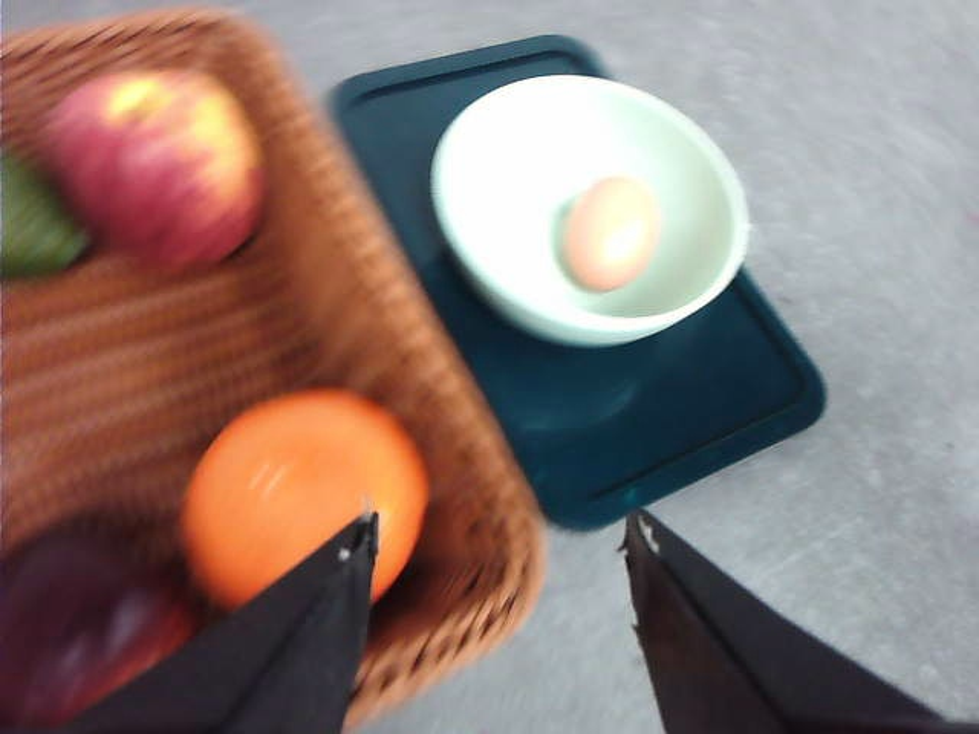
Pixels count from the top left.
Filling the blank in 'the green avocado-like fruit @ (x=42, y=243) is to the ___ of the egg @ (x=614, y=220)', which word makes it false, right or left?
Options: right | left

right

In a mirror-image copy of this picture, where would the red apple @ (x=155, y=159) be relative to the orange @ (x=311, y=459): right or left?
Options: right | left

right

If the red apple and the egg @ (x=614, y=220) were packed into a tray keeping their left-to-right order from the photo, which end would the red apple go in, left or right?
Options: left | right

left

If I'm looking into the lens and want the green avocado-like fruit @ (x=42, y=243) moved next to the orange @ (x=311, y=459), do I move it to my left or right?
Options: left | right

left

